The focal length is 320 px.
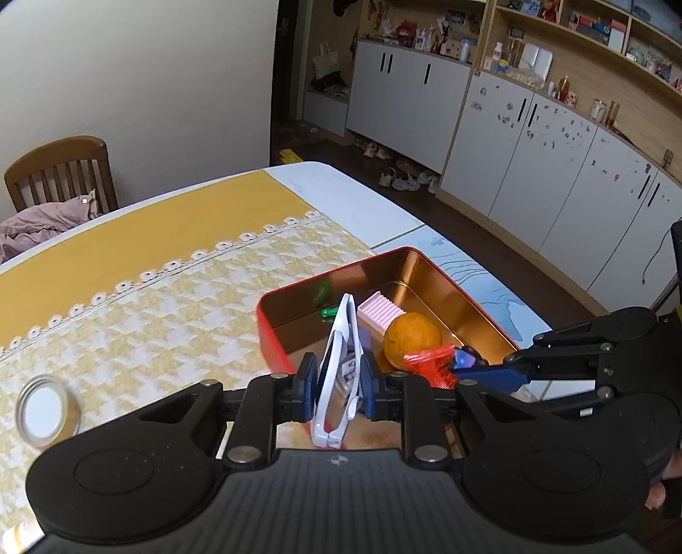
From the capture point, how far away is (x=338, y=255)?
404 millimetres

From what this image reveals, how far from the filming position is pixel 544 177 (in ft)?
4.773

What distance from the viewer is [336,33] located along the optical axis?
229.4cm

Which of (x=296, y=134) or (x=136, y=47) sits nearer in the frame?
(x=136, y=47)

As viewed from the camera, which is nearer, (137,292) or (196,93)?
(137,292)

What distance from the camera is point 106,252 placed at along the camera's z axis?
1.157ft

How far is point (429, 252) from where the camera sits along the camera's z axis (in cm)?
44.2

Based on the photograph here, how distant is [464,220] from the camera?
1957 millimetres

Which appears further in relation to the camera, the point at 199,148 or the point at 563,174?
the point at 563,174

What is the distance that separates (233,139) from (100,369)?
1.138 meters

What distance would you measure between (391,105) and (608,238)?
1.699 m

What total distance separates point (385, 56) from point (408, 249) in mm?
2229

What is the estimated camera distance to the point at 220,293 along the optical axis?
13.21 inches

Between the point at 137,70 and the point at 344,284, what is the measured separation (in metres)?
1.036

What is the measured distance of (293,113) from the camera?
281.0cm

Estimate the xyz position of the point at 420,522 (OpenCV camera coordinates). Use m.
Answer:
(0.013, 0.039, 0.040)

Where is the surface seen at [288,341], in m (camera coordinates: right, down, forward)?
(-0.047, 0.055, 0.295)

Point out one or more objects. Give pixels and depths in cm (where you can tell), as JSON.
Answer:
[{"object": "tablecloth", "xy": [148, 333], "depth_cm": 28.5}, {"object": "jar lid", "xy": [44, 411]}]
